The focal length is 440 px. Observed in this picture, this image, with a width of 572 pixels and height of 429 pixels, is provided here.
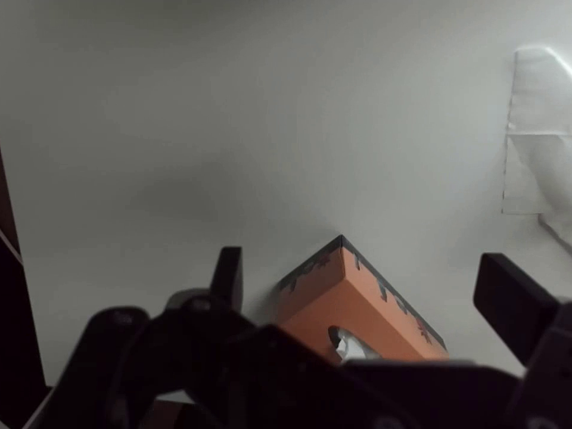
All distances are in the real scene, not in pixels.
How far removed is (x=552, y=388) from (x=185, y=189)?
563 millimetres

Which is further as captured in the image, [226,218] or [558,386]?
[226,218]

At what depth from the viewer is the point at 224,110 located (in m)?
0.560

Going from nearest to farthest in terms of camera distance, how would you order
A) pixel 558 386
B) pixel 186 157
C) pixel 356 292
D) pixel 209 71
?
pixel 558 386
pixel 356 292
pixel 209 71
pixel 186 157

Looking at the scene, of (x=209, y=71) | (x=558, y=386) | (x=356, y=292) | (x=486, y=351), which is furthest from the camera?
(x=486, y=351)

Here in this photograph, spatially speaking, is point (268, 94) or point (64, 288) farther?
point (64, 288)

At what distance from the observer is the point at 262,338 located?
0.094 metres

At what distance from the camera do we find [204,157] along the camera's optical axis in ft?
1.922

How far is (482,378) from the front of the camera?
9.3 cm

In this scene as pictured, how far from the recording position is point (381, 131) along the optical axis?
0.553 meters

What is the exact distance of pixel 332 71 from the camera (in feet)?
1.744

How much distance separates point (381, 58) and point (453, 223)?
0.784ft

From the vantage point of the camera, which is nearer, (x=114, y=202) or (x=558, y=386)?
(x=558, y=386)

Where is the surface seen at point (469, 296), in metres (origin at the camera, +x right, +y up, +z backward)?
(0.265, -0.119, -0.636)

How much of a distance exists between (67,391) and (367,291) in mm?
471

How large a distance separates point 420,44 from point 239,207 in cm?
30.6

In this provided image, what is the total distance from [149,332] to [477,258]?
1.924 feet

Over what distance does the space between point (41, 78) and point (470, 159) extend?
0.562 m

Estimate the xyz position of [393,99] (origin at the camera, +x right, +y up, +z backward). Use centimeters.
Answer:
(13.2, 14.1, -53.8)

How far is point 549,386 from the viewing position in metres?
0.080

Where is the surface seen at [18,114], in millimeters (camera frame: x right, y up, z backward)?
(-360, 136, -586)

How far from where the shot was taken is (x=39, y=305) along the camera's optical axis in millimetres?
705

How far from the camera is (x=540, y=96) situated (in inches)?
20.31
